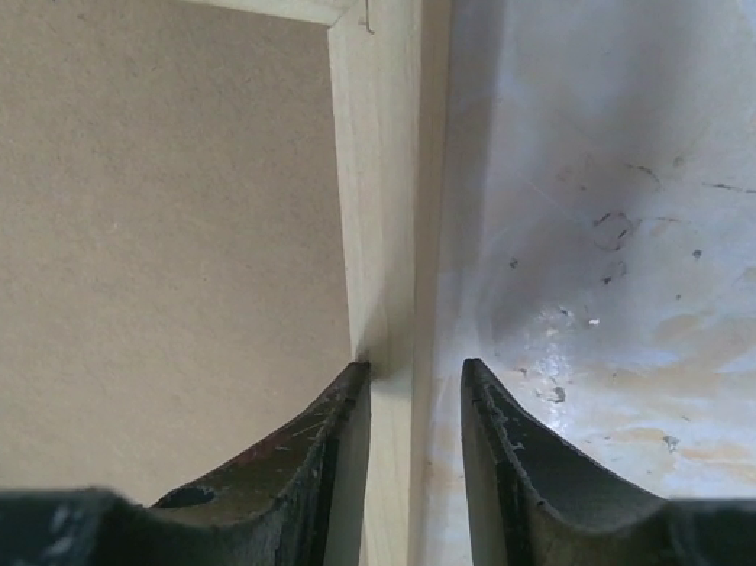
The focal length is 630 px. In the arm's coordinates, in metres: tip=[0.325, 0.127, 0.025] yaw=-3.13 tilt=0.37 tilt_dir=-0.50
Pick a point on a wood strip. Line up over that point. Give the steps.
Wood strip: pixel (391, 34)
Going straight down, the gripper lands at: (421, 358)
Error right in the picture ≈ -0.004 m
Error up in the picture ≈ 0.077 m
Picture right, in the arm's axes = (cos(yaw), sin(yaw)) = (cos(-3.13), sin(-3.13)) = (-1.000, -0.012)
Picture up, in the arm's axes = (-sin(yaw), cos(yaw)) = (0.012, -1.000)
Move = error right × picture right + error up × picture up = -0.004 × (-1.000, -0.012) + 0.077 × (0.012, -1.000) = (0.005, -0.077) m
Goal = tip + move = (0.325, 0.127) + (0.005, -0.077) = (0.330, 0.050) m
Length of the move = √(0.005² + (-0.077)²) = 0.077 m
Lined up before the move (within 0.02 m)? 0.077 ≥ 0.02, so no
